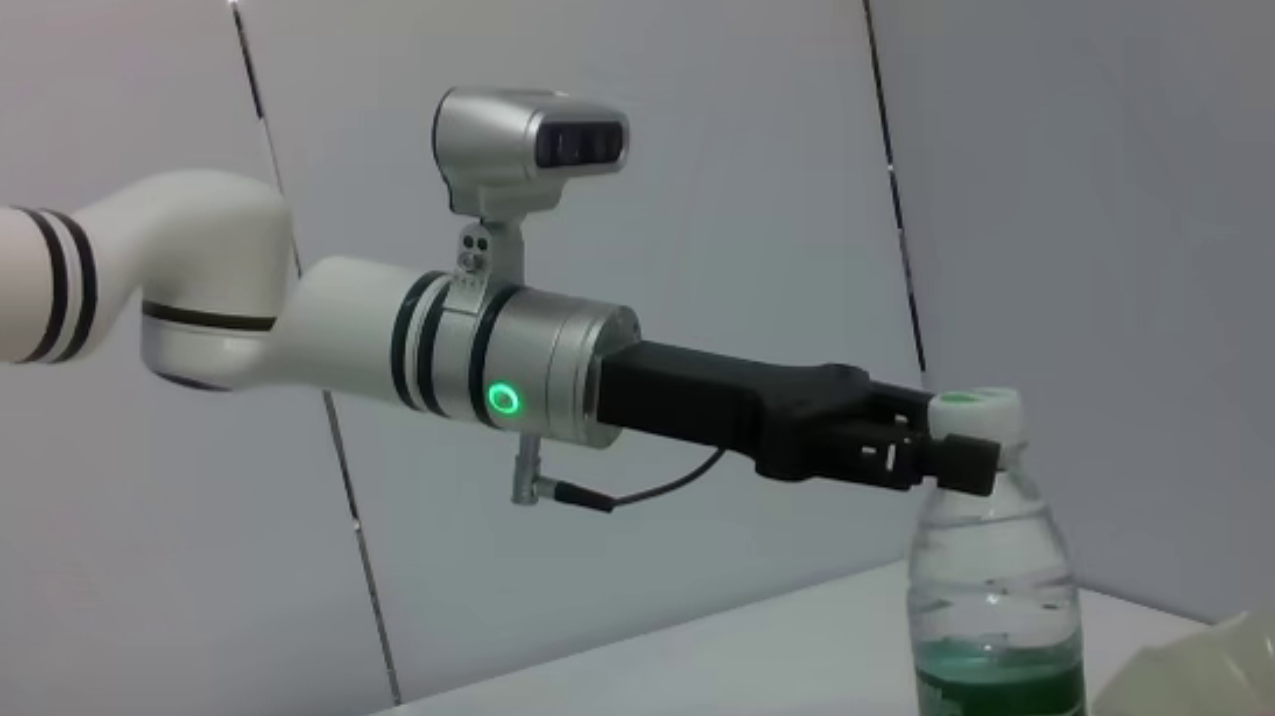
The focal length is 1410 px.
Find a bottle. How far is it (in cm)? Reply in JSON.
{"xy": [994, 595], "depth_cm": 49.8}
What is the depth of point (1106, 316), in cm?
79.4
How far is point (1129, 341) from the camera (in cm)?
78.2
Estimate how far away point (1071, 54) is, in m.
0.769
